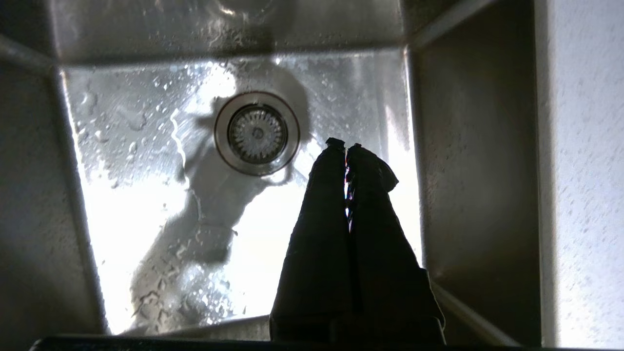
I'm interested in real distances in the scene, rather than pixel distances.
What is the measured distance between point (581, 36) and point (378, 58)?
0.238 m

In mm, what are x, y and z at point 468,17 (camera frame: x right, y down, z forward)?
(160, -169, 329)

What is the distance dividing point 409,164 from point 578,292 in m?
0.243

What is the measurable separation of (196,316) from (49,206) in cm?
24.2

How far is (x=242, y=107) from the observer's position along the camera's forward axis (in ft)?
1.452

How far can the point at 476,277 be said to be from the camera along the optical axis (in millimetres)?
393

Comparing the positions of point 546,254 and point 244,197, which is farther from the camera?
point 244,197

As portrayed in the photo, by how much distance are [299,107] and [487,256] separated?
0.307 metres

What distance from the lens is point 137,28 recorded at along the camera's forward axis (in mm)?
342

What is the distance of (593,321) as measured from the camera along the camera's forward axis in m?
0.326

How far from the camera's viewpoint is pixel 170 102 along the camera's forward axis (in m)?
0.424

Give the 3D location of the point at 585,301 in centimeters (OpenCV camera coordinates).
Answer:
(27.4, 12.3, 32.1)

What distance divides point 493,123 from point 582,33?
0.334 ft

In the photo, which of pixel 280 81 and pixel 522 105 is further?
pixel 280 81

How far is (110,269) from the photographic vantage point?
0.441 meters

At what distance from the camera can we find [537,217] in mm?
301

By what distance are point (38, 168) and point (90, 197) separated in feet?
0.214

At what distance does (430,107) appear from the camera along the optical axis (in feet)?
1.371

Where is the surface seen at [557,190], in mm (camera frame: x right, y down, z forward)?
(230, 10, 300)

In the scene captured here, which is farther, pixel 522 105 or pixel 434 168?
pixel 434 168

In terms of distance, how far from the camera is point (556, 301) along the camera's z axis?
305mm
